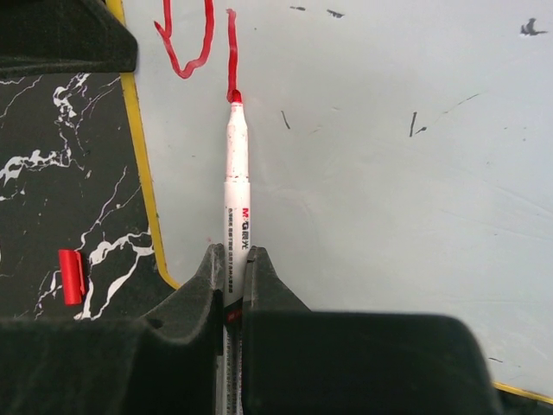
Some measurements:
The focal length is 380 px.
How far does the white marker located at (238, 182) lie from the point of view of this shot? Give it in centimeters. Round it.
Answer: 14 cm
How far does the spot at pixel (520, 190) lie from the point of view of this shot? Give it in centimeters. Round it.
Answer: 14 cm
How far does the spot at pixel (464, 53) lie from the point of view of this shot? Give it in centimeters. Round it.
Answer: 11 cm
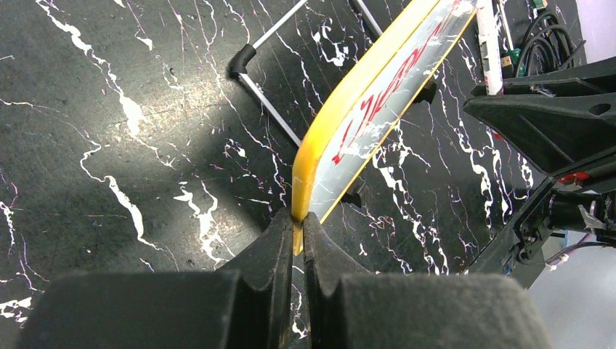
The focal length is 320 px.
How far does the spot at pixel (64, 253) lie from the point of view of this shot? Give it in centimeters. Round it.
Answer: 20 cm
How far does the spot at pixel (300, 241) lie from the point of view of this shot? Give it in centimeters. Round it.
Answer: 14 cm
How far does the spot at pixel (80, 211) lie from the point of view of this shot? Give it in centimeters. Round it.
Answer: 21 cm
